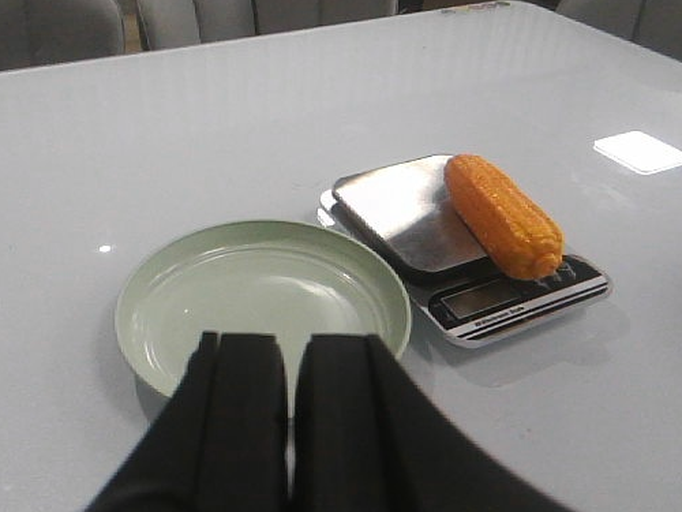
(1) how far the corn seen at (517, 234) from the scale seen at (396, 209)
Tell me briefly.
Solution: ~0.109 m
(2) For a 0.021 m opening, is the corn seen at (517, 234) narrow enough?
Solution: No.
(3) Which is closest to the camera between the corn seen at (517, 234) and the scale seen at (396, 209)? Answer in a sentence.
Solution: That would be the corn.
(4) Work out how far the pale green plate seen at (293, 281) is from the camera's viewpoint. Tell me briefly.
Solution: Approximately 0.505 m.
